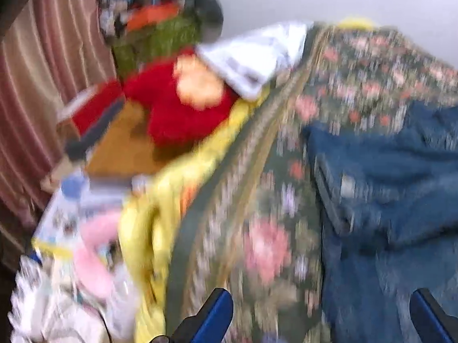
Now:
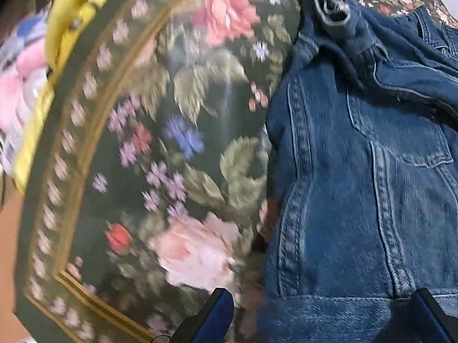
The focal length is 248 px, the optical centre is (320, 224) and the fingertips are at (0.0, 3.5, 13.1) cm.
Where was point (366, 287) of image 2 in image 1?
out of view
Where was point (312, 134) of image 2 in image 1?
[353, 317]
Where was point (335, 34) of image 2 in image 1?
[348, 238]
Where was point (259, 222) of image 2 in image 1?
out of view
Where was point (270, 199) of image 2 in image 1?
out of view
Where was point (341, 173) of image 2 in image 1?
[379, 332]
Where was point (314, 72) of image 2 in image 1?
[346, 261]
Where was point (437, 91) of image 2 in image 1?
[444, 219]
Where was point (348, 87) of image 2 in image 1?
[376, 250]
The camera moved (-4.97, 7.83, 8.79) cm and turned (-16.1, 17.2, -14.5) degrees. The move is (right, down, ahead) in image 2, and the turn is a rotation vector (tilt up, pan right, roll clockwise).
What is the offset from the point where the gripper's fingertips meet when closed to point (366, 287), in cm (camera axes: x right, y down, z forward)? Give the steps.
In image 1: out of view, so can't triangulate
Estimated depth: about 11.3 cm
Right of the camera: about 2.2 cm
Down from the camera: about 3.0 cm
From the fingertips = (right, down, depth) - fingertips = (2.2, 3.0, 11.3) - (0.0, 3.5, 13.1) = (2.2, -0.5, -1.8) cm
Would the fingertips close on that exact spot? maybe
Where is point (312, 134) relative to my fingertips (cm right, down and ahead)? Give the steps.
In image 1: (353, 317)
Lens distortion: too large to triangulate
Estimated depth: about 15.0 cm
Right of the camera: about -0.5 cm
Down from the camera: about -5.7 cm
From the fingertips = (right, down, depth) - fingertips = (-0.5, -5.7, 15.0) - (0.0, 3.5, 13.1) = (-0.5, -9.2, 1.9) cm
Would the fingertips close on that exact spot? no
